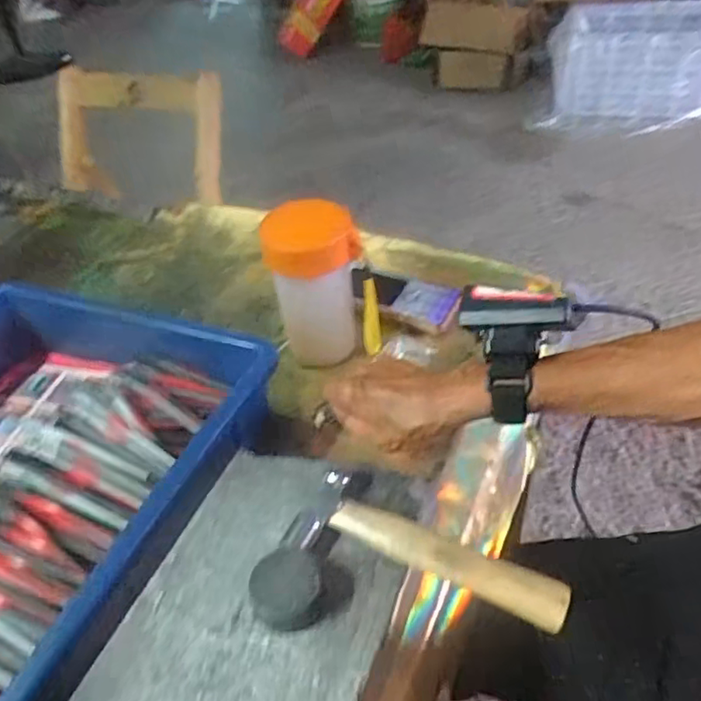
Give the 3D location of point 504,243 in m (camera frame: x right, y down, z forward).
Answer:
(0.394, -0.275, 1.582)

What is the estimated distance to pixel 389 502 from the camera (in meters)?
0.377

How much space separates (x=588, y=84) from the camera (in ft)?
6.736

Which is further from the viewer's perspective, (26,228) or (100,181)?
(100,181)

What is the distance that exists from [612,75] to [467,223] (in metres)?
0.899

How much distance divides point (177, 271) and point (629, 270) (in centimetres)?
117.9

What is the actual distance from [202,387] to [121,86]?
88.8 centimetres

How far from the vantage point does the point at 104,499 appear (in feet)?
1.308

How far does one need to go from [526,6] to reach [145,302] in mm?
1990

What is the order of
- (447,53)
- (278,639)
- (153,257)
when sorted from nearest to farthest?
(278,639) < (153,257) < (447,53)

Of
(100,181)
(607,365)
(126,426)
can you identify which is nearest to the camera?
(607,365)

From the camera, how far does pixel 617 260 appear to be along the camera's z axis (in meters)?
1.502

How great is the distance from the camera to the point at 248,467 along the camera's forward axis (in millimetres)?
404

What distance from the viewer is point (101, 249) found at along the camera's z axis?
70.2cm

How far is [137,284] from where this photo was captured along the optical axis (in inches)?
25.58

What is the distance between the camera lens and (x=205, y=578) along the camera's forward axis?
346 millimetres

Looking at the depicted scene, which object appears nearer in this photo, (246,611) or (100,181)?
(246,611)

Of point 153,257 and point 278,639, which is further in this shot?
point 153,257

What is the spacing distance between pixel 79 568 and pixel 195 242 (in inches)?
16.90

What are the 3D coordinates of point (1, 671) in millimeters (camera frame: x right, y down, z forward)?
(-189, 173, 335)

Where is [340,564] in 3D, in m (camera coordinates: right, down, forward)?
(-0.006, 0.119, 0.345)

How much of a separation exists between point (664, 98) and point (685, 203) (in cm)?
49.5

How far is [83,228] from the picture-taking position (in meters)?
0.732
